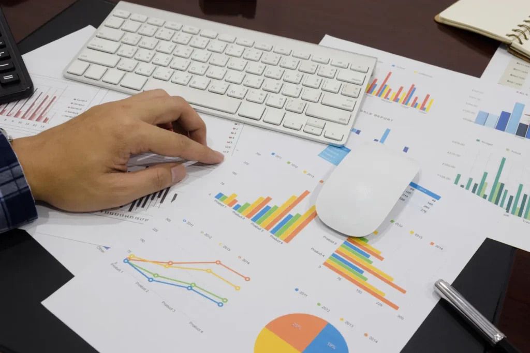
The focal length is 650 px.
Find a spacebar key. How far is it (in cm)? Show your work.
Position in the image: (196, 96)
Endpoints: (147, 83), (238, 108)
Span in the image = sqrt((238 - 147)^2 + (108 - 83)^2) = 94 px
Physical span ≈ 9.9 cm
Depth = focal length * physical span / span in the image = 650 * 9.9 / 94 = 68.5 cm
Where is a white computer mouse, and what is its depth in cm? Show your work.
Position in the image: (364, 188)
Endpoints: (327, 224), (402, 152)
Span in the image = sqrt((402 - 327)^2 + (224 - 152)^2) = 104 px
Physical span ≈ 9.3 cm
Depth = focal length * physical span / span in the image = 650 * 9.3 / 104 = 58.1 cm
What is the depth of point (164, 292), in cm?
54.6
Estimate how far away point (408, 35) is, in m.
0.783
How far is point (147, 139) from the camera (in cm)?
59.8
